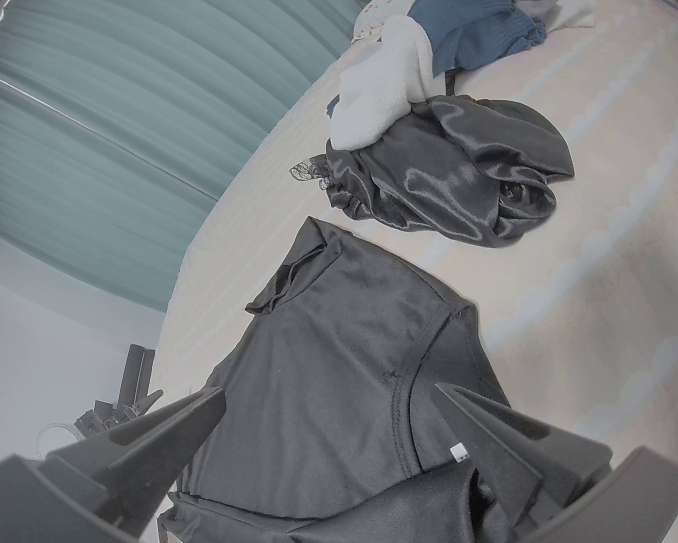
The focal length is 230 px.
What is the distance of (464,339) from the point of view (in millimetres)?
126

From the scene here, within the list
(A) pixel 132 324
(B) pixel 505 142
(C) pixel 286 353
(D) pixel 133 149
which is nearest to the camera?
(B) pixel 505 142

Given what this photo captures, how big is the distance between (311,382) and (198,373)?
0.370m

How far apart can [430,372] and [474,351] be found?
3.0 centimetres

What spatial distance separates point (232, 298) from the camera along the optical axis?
42.1 cm

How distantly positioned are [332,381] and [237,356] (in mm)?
173

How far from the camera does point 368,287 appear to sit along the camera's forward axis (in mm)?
194

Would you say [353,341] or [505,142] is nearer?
[505,142]

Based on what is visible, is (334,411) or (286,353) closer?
(334,411)

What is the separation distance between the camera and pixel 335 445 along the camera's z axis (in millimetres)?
147

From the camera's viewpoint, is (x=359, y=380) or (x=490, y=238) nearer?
(x=490, y=238)

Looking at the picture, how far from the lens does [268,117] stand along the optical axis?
3.920 feet

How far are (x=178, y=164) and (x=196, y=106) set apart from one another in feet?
1.314

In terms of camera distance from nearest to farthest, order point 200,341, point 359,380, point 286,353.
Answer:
point 359,380, point 286,353, point 200,341

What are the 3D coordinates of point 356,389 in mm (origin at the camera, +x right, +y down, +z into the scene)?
(14, 90, 160)

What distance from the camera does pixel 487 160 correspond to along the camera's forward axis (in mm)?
128

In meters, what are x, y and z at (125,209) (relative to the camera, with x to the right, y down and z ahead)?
(-1.587, -0.481, 1.237)

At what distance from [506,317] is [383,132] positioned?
7.82 inches

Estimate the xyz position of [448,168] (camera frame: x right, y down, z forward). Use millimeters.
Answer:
(78, -72, 145)

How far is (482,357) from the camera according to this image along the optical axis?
11.7 centimetres

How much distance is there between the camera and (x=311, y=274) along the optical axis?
0.818 feet

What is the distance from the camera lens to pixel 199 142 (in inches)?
45.82

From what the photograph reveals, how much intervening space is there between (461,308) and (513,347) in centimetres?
3.9
